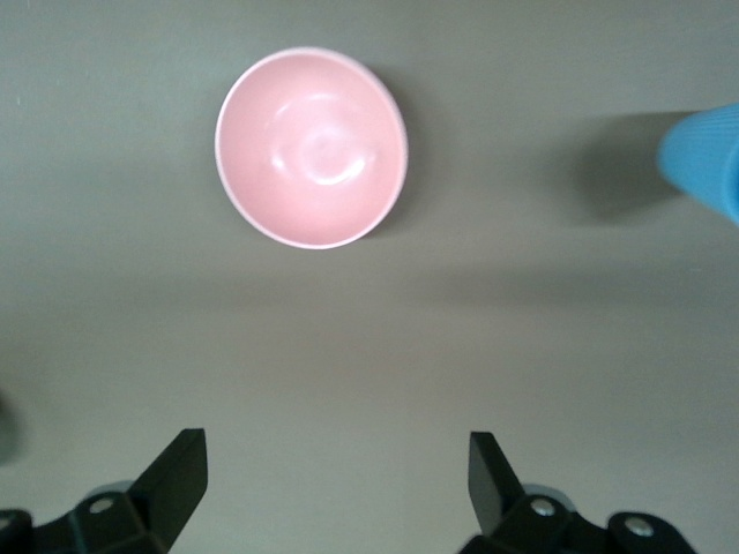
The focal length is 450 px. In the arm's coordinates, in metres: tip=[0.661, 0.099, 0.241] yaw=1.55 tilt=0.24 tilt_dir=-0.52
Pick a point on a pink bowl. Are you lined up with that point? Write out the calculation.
Pink bowl: at (312, 143)
Going straight down, the gripper lands at: (389, 257)
Offset right in the image: about -0.060 m
Offset up in the image: about 0.097 m
Image right, in the arm's axes = (cos(yaw), sin(yaw)) = (cos(1.55), sin(1.55)) = (0.021, 1.000)
Image up, in the arm's axes = (-sin(yaw), cos(yaw)) = (-1.000, 0.021)
Move = offset right * image right + offset up * image up = -0.060 * (0.021, 1.000) + 0.097 * (-1.000, 0.021) = (-0.098, -0.058) m
New position = tip + move = (0.661, 0.099) + (-0.098, -0.058) = (0.563, 0.041) m
Distance to move = sqrt((-0.098)^2 + (-0.058)^2) = 0.114 m
Lined up (within 0.02 m)? 0.114 >= 0.02, so no
